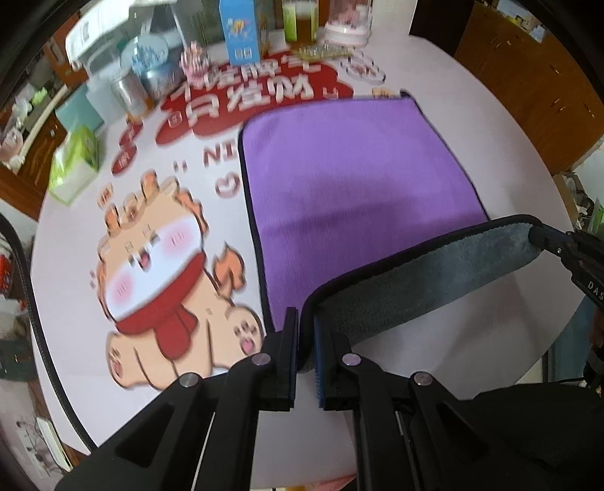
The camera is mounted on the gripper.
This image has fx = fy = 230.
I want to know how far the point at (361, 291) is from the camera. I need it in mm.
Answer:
Approx. 130 mm
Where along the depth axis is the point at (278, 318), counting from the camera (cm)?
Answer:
Approx. 20.4 cm
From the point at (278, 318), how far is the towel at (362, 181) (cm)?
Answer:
Approx. 16.9 cm
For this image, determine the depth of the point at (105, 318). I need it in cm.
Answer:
Approx. 20.3 cm
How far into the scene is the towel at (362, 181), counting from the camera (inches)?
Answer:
Approx. 9.5 in
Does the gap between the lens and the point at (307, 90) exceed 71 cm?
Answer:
No
